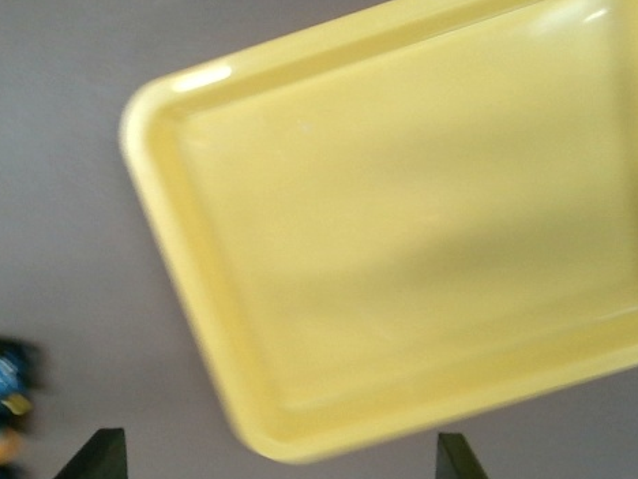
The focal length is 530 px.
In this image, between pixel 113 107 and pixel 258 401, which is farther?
pixel 258 401

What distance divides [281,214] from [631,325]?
0.254 metres

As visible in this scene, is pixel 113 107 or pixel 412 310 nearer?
pixel 113 107

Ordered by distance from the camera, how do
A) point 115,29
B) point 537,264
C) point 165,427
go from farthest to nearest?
point 165,427 → point 537,264 → point 115,29

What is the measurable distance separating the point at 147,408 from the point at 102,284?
9.7 cm

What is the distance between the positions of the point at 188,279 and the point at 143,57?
139 mm

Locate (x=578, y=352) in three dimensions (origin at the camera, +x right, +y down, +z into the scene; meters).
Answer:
(0.178, 0.078, 0.357)

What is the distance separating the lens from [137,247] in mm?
352

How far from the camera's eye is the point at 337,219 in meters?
0.350

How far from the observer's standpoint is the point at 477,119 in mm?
336

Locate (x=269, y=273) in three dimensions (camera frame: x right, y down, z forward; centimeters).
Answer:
(-3.4, 2.3, 35.8)

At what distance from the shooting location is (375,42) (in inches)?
12.35

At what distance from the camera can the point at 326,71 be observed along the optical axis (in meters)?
0.328

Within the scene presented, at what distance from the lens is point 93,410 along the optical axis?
378 mm

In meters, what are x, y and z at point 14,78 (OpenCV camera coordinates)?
(-0.189, -0.100, 0.327)

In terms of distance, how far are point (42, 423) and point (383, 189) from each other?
0.978ft

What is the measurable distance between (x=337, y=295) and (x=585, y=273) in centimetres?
17.1

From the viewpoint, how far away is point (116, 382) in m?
0.374

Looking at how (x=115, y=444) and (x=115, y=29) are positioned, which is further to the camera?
(x=115, y=29)

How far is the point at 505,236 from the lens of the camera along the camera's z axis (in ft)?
1.158

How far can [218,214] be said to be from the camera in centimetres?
34.8

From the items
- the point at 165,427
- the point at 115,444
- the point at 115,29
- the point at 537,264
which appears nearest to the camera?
the point at 115,444

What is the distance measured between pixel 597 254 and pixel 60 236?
1.187ft
